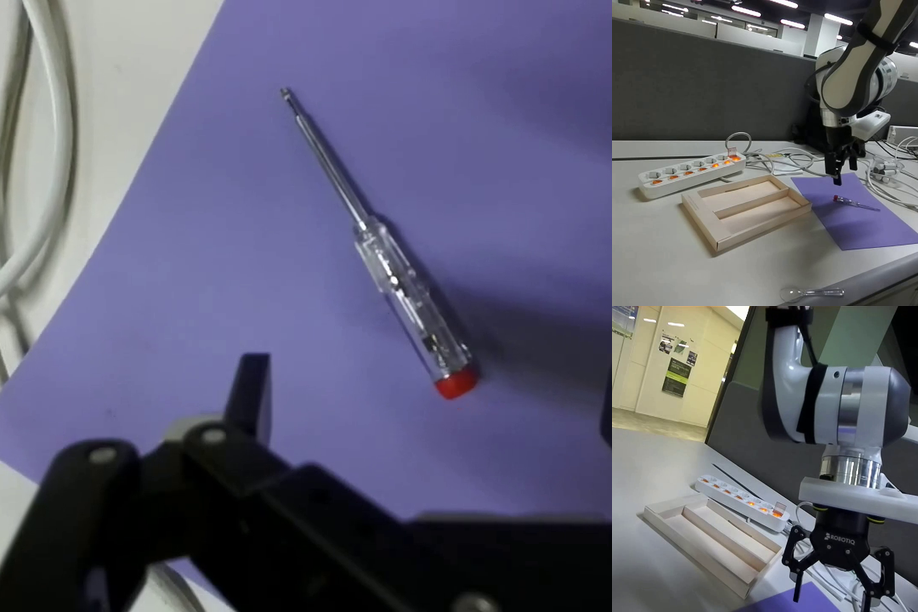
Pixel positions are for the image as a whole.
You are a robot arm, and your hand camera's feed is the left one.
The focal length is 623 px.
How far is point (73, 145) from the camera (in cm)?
28.0
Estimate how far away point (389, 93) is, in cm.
24.3
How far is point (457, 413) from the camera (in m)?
0.244
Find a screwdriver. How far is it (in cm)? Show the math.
Position in the image: (410, 296)
Opposite edges: (287, 88), (466, 391)
Apparent span = √((466 − 287)² + (391 − 88)²) = 352 px
Real span ≈ 14.0 cm
Distance = focal length × real span / apparent span = 623 × 14.0 / 352 = 24.8 cm
